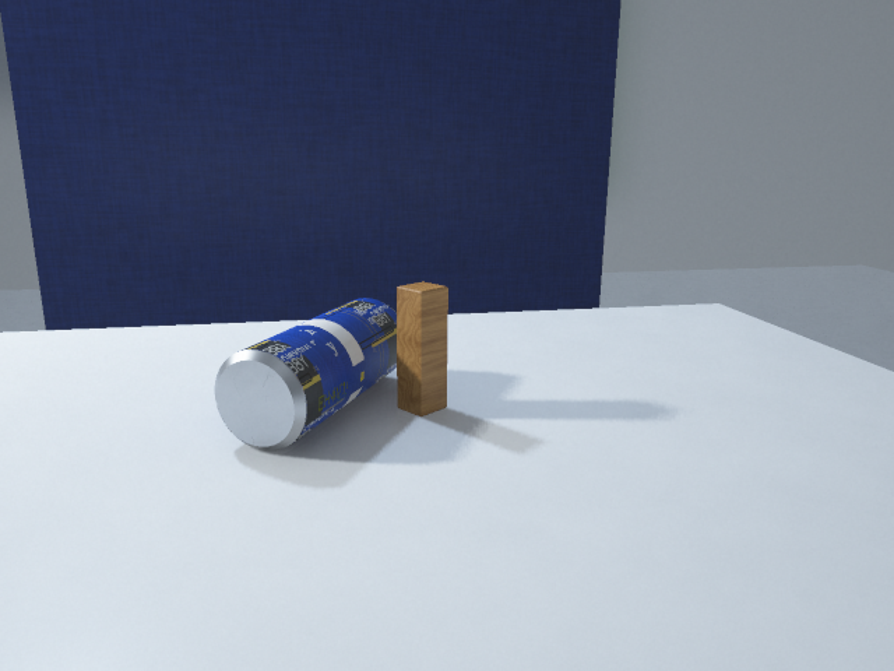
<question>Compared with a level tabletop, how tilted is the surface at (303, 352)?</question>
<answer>35°</answer>
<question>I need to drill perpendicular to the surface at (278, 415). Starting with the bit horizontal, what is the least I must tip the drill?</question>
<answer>0°</answer>
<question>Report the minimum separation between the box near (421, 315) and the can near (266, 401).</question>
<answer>1.4 cm</answer>
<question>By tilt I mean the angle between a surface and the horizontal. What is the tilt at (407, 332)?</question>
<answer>90°</answer>
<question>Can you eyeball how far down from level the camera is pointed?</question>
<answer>16°</answer>
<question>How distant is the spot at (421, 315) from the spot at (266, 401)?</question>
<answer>9.6 cm</answer>
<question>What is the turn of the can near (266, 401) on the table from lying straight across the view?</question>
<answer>70°</answer>
